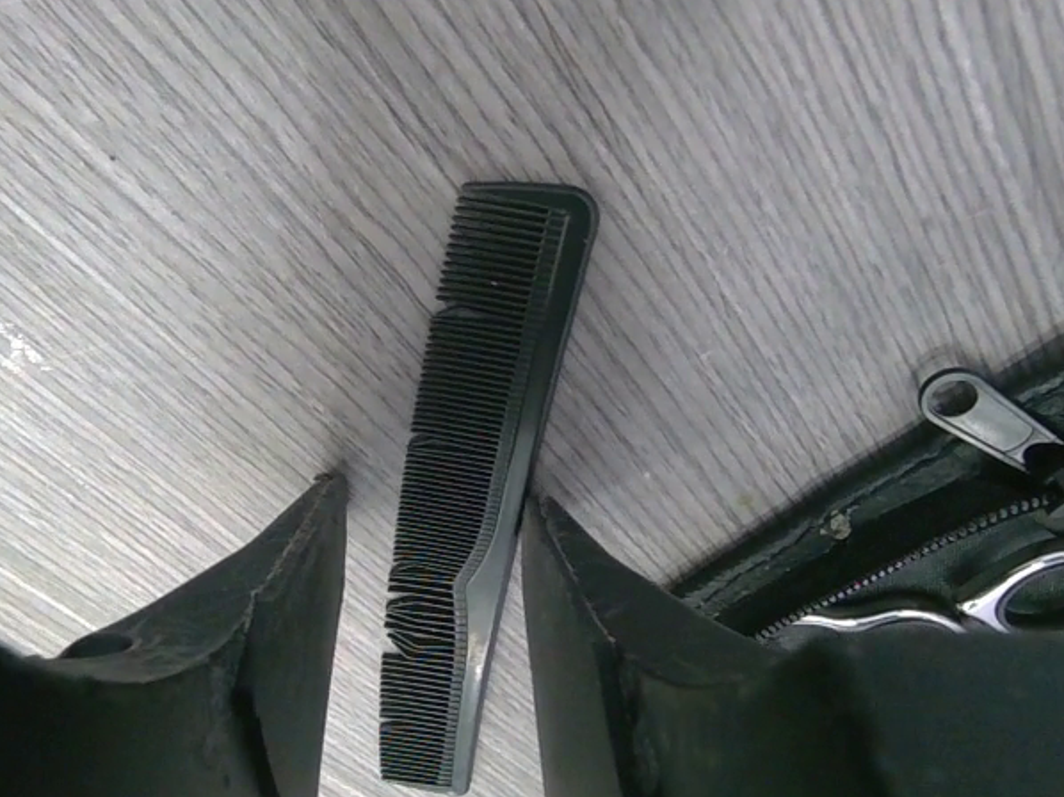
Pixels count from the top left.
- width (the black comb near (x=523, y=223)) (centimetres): 2.3
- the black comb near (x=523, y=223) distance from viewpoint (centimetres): 11.3
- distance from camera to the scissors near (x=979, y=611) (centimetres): 14.6
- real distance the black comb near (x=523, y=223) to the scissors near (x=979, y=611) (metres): 0.116
